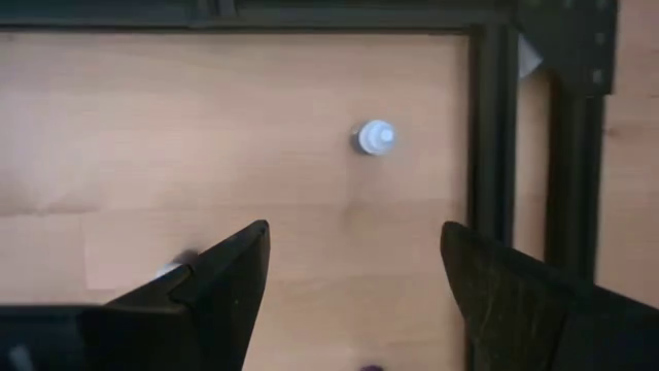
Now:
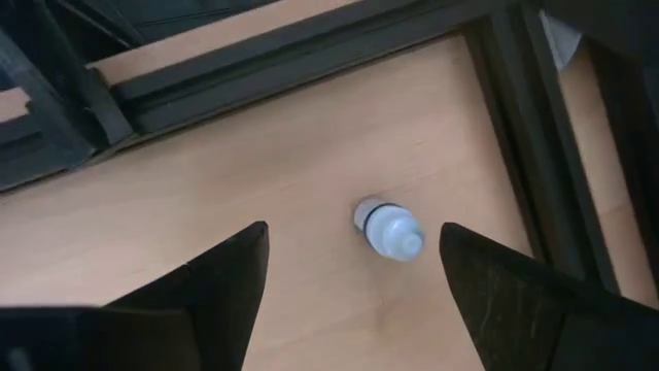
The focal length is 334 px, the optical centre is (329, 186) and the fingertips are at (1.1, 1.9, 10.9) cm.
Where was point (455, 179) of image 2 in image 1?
[431, 135]
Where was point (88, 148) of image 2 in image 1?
[207, 14]
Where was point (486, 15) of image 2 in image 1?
[484, 25]
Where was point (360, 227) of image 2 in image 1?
[355, 133]
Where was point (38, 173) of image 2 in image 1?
[166, 22]
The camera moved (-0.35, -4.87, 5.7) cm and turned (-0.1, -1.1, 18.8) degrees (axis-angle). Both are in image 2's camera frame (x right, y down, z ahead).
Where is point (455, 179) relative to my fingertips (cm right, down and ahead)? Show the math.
Same point in image 1: (431, 135)
Lens distortion: small
With the camera's turn undone = (431, 135) rotated by (0.1, 1.1, -18.8) degrees = (416, 103)
Shift in y = 103 − 179 = -76 px
Pixels from centre = 103 − 186 = -83 px
Depth = (focal length × move down − pixels from centre × move ahead) ÷ shift = (334 × (-4.87) − (-83) × 5.7) ÷ (-76) = (-1626.58 − (-473.1)) ÷ (-76) = -1153.48 ÷ (-76) = 15.2 cm
Right of the camera = (x − centre x) × depth ÷ focal length = (455 − 329) × 15.2 ÷ 334 = 5.7 cm
Down from the camera = (y − centre y) × depth ÷ focal length = (179 − 186) × 15.2 ÷ 334 = -0.3 cm
Offset = (right, down, depth) − fingertips = (5.7, -0.3, 15.2) − (1.1, 1.9, 10.9) = (4.6, -2.2, 4.3) cm
Between the fingers? no
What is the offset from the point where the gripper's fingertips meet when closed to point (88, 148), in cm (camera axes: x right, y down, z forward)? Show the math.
Same point in image 1: (207, 14)
Lens distortion: small
With the camera's turn undone = (207, 14) rotated by (0.1, 1.1, -18.8) degrees = (166, 62)
Shift in y = 62 − 148 = -86 px
Pixels from centre = 62 − 186 = -124 px
Depth = (focal length × move down − pixels from centre × move ahead) ÷ shift = (334 × (-4.87) − (-124) × 5.7) ÷ (-86) = (-1626.58 − (-706.8)) ÷ (-86) = -919.78 ÷ (-86) = 10.7 cm
Right of the camera = (x − centre x) × depth ÷ focal length = (88 − 329) × 10.7 ÷ 334 = -7.7 cm
Down from the camera = (y − centre y) × depth ÷ focal length = (148 − 186) × 10.7 ÷ 334 = -1.2 cm
Offset = (right, down, depth) − fingertips = (-7.7, -1.2, 10.7) − (1.1, 1.9, 10.9) = (-8.8, -3.1, -0.2) cm
Between the fingers? no
